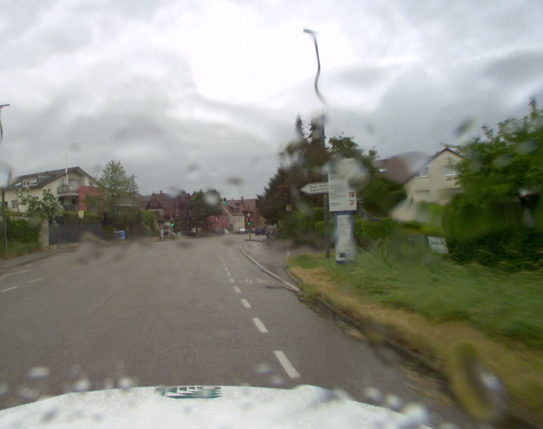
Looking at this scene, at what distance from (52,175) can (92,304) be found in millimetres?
55447

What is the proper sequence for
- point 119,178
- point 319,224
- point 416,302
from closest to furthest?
point 416,302
point 319,224
point 119,178

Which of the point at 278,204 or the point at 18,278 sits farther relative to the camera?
the point at 278,204

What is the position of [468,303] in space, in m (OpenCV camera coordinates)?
(2.31, 1.10, 5.71)

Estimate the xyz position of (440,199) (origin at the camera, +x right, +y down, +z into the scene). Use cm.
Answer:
(414, -37, 1196)

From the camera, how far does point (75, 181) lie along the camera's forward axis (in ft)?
195

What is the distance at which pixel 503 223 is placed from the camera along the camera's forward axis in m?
11.3

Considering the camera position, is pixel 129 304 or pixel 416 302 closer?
pixel 416 302

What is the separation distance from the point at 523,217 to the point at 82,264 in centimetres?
1645

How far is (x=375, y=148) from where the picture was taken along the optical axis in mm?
38298

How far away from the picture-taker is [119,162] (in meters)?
51.0

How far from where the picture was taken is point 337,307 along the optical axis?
7.55m

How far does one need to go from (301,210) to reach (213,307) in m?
28.9

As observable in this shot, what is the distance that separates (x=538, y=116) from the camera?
10.7 m

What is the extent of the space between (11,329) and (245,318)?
3859 mm

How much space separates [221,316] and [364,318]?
236 cm

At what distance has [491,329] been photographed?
212 inches

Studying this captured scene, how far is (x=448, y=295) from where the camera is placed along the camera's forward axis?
6.20 metres

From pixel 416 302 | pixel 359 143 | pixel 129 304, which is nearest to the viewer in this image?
pixel 416 302

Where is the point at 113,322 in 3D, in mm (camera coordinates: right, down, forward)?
(-2707, 1807, 6572)

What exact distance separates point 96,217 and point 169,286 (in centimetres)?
3284

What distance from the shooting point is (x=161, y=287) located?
439 inches

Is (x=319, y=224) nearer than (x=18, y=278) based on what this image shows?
No
